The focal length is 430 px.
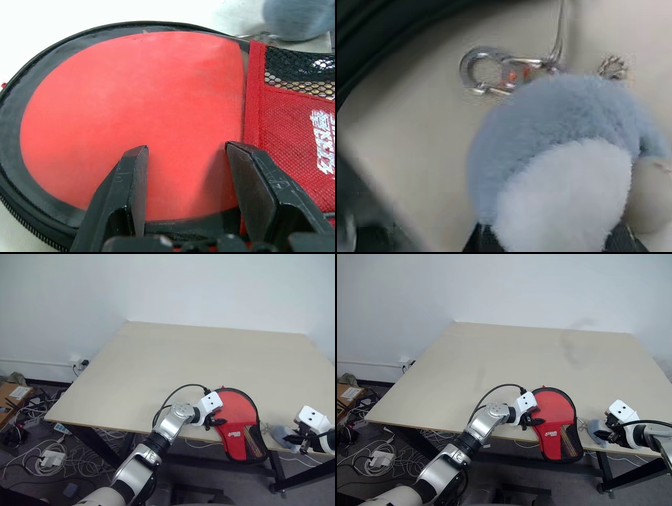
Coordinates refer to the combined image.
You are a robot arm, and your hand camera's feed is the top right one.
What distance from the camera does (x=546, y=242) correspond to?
0.229ft

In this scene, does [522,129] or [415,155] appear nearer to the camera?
[522,129]

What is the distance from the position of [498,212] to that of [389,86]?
0.07 m

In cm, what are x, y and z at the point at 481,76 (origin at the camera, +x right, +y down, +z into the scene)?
(-0.7, -1.5, 13.6)

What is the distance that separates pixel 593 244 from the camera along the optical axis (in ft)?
0.23

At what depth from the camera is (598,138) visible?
8.2cm

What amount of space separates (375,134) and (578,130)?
0.249ft

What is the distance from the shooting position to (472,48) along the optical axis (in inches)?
5.40

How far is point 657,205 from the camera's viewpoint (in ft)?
0.31

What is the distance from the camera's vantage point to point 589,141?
7.9 centimetres

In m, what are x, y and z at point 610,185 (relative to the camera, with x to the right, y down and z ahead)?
(0.019, 0.011, 0.076)

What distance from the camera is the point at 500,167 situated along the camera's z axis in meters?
0.08

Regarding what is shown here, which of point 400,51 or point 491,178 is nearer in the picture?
point 491,178

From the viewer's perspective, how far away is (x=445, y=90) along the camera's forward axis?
137 mm

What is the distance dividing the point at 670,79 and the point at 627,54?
16mm

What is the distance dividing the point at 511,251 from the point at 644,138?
4.6 centimetres

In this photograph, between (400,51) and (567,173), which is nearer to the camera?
(567,173)
